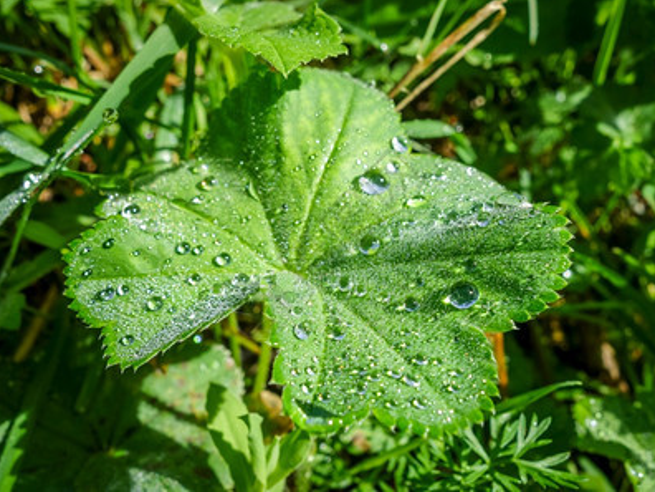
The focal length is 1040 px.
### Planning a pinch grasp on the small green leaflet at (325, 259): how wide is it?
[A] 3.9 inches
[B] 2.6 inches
[B]

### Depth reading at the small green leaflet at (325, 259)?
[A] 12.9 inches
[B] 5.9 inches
[B]

